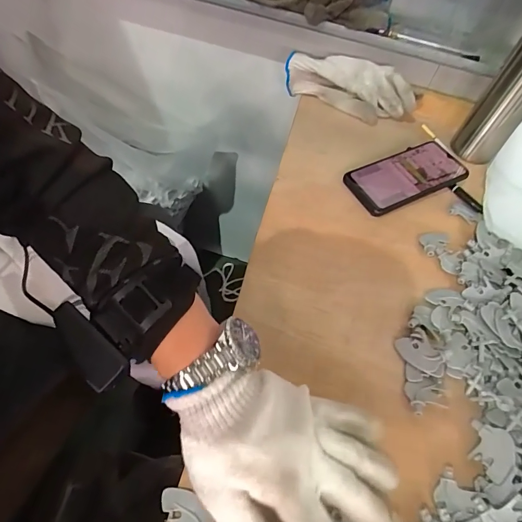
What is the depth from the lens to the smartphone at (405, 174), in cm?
50.4
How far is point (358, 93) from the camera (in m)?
0.552
